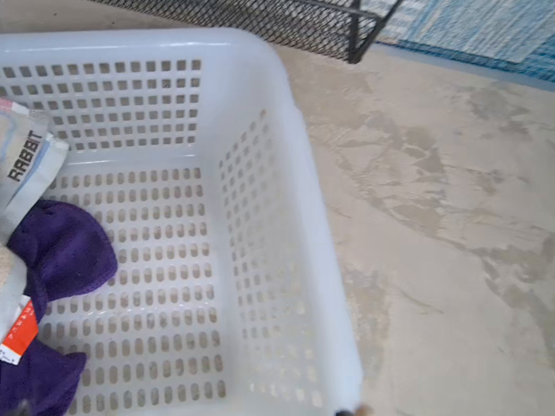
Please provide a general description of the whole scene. A white plastic container with perforated sides and base occupies the left part of the view, holding purple fabric and a few other items along its left side. It rests on a worn, beige surface with uneven patches. A black mesh structure and a blue and white patterned material are visible along the top edge.
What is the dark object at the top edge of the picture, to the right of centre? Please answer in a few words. A black metal mesh structure.
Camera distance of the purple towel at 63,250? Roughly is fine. ~24 cm
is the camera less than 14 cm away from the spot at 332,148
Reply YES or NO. NO
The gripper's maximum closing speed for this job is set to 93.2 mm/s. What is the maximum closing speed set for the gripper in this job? The maximum closing speed of the gripper is set to 93.2 mm/s.
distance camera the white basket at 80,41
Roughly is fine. ~19 cm
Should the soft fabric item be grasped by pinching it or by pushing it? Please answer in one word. Pinching.
